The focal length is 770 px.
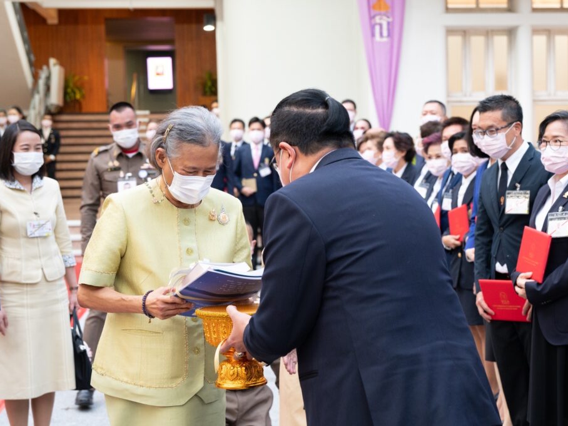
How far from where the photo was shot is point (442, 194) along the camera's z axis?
16.3 ft

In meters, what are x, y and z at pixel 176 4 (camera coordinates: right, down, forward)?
(-2.15, -4.16, 15.43)

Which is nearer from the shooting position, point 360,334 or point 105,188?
point 360,334

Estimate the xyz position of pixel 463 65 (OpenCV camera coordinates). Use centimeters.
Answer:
(279, -228, 1195)

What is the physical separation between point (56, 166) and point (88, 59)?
21.7 feet

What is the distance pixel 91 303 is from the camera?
7.72 feet

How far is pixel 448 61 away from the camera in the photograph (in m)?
12.0

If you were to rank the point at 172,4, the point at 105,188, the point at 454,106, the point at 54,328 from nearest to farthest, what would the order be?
the point at 54,328, the point at 105,188, the point at 454,106, the point at 172,4

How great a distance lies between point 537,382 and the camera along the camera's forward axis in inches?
139

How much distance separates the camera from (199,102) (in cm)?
2334

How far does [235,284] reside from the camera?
219 cm

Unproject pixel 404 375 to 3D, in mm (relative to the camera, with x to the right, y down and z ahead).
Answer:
(277, 374, 1772)

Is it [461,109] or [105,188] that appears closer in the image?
[105,188]

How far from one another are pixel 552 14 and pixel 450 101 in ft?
6.38

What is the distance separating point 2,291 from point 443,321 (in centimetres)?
285

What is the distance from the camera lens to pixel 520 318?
380 cm

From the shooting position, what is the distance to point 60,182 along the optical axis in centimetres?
1749

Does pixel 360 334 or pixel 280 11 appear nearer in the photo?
pixel 360 334

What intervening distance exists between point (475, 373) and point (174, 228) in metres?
1.05

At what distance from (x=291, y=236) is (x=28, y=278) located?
2.60m

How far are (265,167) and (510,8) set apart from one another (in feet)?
15.7

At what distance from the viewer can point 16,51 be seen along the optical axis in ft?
60.1

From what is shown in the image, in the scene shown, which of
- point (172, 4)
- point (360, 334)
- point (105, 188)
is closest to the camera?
point (360, 334)
